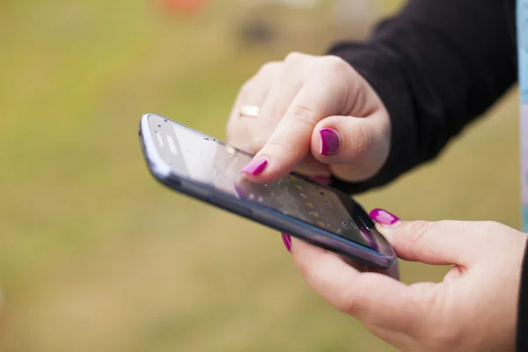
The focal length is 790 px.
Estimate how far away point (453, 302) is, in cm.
32.0
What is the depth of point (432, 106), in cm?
46.7
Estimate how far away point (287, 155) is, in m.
0.356
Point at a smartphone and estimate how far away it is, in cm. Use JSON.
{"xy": [255, 200], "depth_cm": 33.2}
